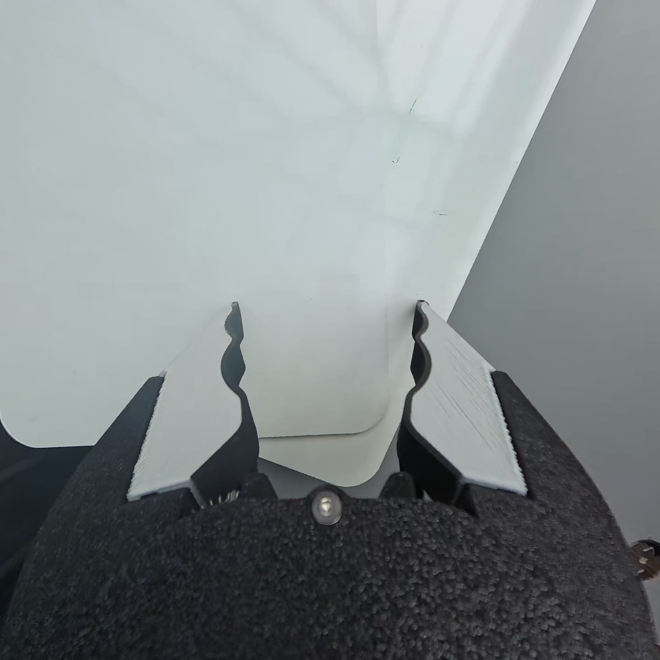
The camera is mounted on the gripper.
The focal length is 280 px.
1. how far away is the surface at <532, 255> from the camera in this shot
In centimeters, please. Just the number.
17.8
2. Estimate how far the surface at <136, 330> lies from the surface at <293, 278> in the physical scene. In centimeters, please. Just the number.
9.2
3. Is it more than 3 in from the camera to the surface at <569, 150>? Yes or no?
Yes.
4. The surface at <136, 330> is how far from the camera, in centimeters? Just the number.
15.3
